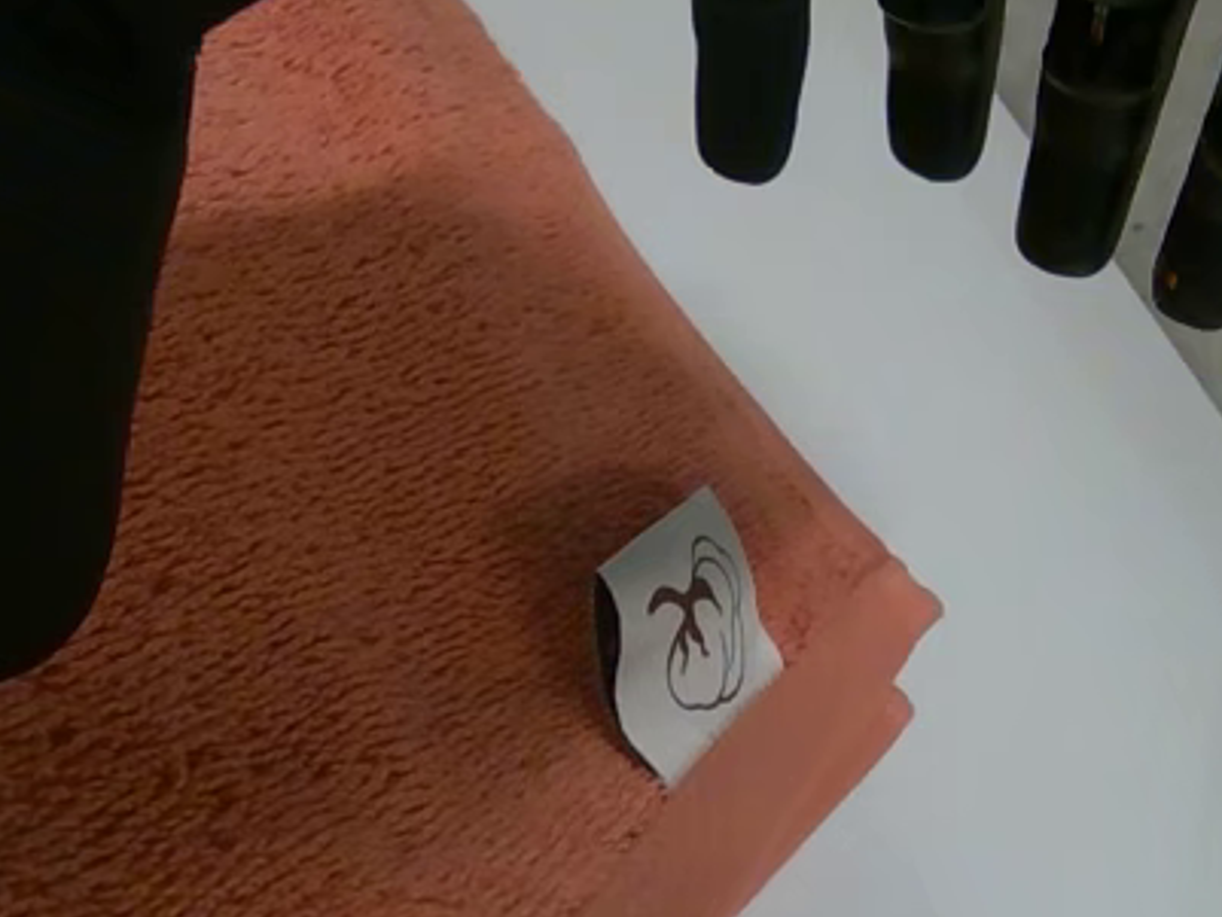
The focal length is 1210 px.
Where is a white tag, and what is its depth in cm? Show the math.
Pixel: (687, 638)
Endpoints: (645, 532), (714, 737)
Size in the image = √((714 − 645)² + (737 − 532)²) = 216 px
True size ≈ 3.2 cm
Depth = focal length × true size ÷ size in the image = 1210 × 3.2 ÷ 216 = 17.9 cm
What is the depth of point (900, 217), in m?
0.381
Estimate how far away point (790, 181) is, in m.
0.330
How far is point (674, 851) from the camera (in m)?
0.165
